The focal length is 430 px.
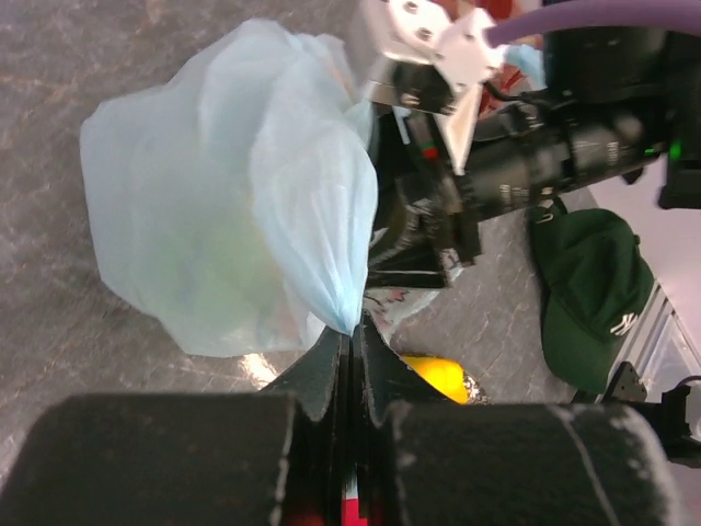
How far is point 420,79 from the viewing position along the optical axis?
16.9 cm

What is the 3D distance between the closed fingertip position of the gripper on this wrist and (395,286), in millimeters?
140

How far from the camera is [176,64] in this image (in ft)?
1.27

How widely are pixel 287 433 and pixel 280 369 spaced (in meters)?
0.37

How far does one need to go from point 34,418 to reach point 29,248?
118 millimetres

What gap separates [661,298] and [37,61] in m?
0.95

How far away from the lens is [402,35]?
0.16 m

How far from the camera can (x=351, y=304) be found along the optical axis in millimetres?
122

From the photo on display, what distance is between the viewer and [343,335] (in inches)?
4.69

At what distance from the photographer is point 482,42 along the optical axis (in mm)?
166

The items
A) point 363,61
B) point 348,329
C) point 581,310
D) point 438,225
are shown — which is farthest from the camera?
point 581,310

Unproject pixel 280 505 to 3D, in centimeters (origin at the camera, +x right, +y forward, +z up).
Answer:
(-0.6, 3.3, -1.9)

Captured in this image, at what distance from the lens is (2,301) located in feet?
0.96

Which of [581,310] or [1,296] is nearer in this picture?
[1,296]

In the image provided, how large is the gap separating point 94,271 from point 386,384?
12.40 inches

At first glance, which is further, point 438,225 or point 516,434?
point 438,225

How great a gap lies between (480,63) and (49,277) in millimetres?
318

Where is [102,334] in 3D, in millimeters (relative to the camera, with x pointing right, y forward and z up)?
(-190, 318, -53)

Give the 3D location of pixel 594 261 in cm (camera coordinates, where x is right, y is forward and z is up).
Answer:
(31.1, 55.9, 0.4)

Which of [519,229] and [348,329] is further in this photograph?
[519,229]

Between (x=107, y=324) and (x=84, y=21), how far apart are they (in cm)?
25.4

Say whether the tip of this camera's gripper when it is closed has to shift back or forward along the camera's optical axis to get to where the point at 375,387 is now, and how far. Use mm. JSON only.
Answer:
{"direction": "back", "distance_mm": 66}

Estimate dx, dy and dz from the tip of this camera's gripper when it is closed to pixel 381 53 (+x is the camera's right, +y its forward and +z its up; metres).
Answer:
(0.011, 0.010, 0.097)

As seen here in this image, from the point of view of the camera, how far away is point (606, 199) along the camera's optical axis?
2.439 feet

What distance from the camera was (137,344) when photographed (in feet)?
1.08

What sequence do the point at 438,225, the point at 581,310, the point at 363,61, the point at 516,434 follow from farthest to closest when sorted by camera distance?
the point at 581,310
the point at 438,225
the point at 363,61
the point at 516,434

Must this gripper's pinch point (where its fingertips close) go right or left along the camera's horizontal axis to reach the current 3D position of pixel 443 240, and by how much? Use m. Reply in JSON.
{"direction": "right", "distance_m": 0.049}
